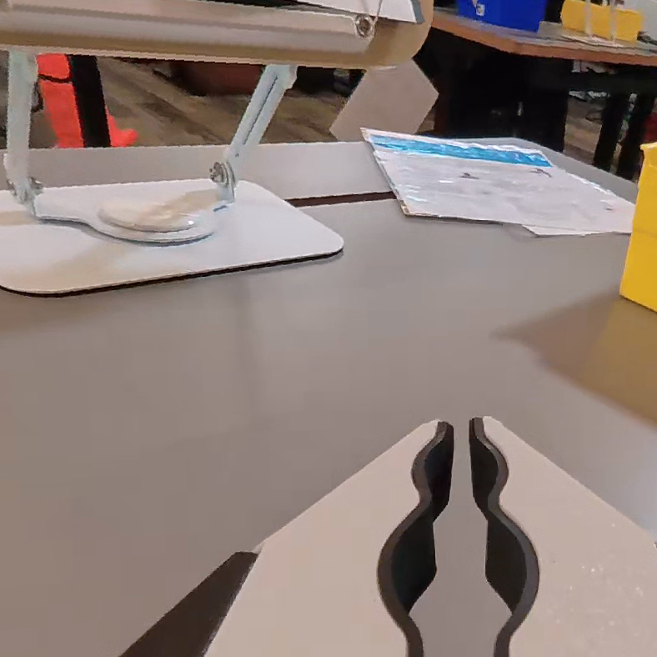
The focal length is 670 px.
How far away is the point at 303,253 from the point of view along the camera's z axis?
507 mm

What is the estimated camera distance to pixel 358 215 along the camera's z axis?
1.974 ft

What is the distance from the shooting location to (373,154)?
0.77 m

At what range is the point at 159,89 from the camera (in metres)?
4.49

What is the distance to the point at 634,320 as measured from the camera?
0.46m

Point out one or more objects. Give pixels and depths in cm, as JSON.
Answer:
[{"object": "bare grey tabletop", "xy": [17, 471], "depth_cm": 28.9}, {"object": "white document stand", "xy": [138, 229], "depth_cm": 50.2}]

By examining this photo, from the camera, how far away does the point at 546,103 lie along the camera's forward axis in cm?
273.4

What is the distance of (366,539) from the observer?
95mm

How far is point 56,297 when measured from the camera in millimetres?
429
